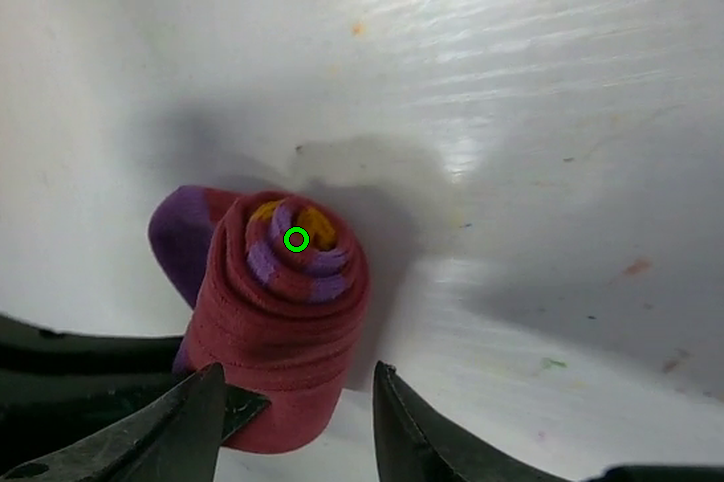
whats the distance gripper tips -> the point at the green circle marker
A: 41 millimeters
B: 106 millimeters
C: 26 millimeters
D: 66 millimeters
A
